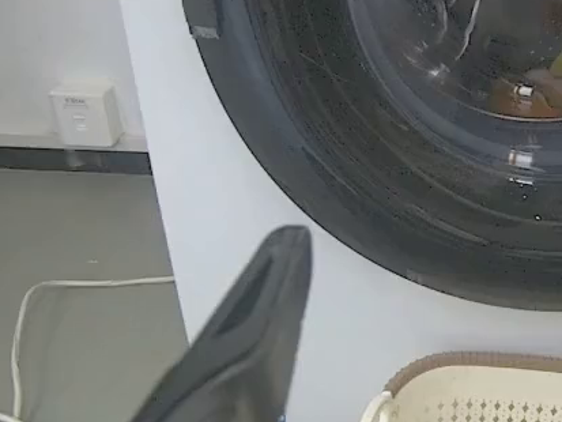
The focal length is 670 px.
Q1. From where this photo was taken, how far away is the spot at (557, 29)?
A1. The camera is 45.8 centimetres from the spot at (557, 29).

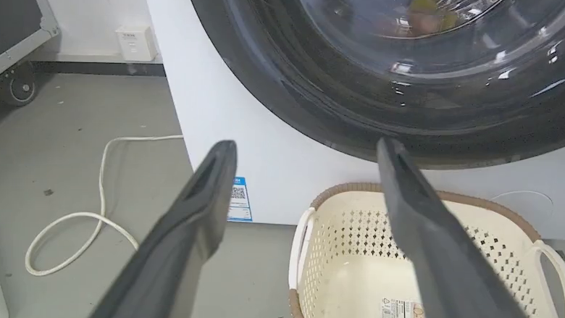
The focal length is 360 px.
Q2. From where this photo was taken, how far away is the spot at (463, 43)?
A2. The camera is 38.9 centimetres from the spot at (463, 43).

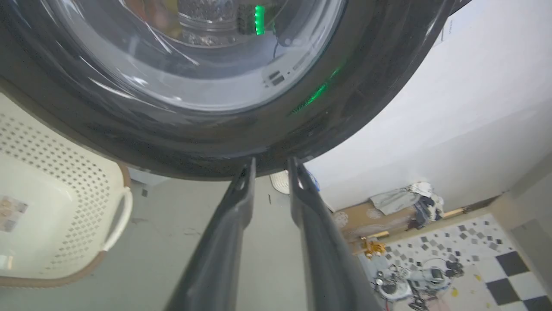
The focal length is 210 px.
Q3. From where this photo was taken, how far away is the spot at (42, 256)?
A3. The camera is 35.2 centimetres from the spot at (42, 256).

